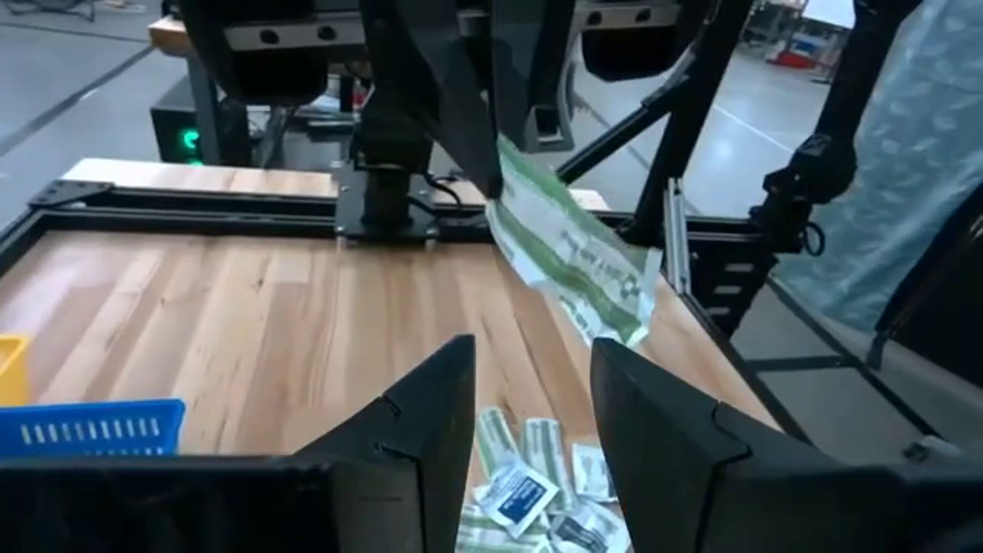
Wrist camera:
In this photo, the way the blue bin at [117, 427] must go, left or right, to reach the green-and-white strip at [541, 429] is right.
best vertical move in the frame to get away from the blue bin at [117, 427]: up
Gripper direction (vertical, image) to get away from the green-and-white strip: up.
